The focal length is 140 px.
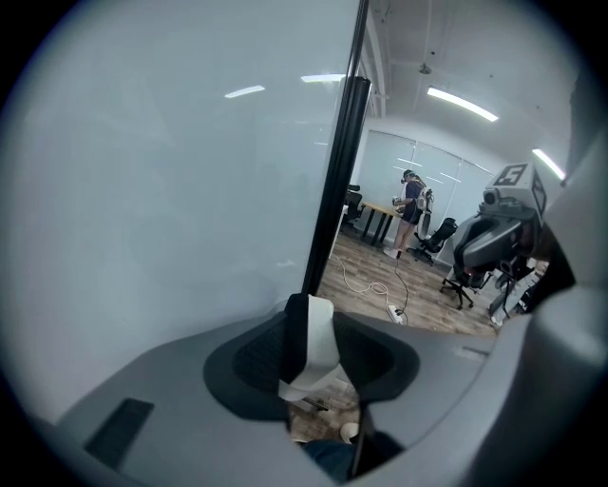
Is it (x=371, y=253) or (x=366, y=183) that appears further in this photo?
(x=366, y=183)

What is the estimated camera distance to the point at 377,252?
8.283 feet

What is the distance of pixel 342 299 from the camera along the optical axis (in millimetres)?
1428

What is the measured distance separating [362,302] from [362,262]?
0.821 metres

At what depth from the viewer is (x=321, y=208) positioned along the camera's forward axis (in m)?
0.138

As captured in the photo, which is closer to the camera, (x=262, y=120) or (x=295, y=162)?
(x=262, y=120)

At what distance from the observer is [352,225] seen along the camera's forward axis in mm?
3428

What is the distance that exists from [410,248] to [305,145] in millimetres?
3926

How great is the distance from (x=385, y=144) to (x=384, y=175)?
2.415 ft

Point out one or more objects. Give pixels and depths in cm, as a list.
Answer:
- small block-shaped eraser (319, 339): 9.0 cm

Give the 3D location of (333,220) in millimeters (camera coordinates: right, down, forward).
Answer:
(32, -26, 159)

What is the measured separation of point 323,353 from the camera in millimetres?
84

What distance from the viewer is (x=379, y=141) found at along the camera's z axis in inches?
104.99

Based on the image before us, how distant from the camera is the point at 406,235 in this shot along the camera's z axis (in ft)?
8.238

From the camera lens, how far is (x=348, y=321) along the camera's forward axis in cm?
8.4

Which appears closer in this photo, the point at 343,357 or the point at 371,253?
the point at 343,357

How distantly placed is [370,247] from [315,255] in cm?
279.3

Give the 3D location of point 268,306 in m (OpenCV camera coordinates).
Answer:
(-0.032, 0.055, 0.115)
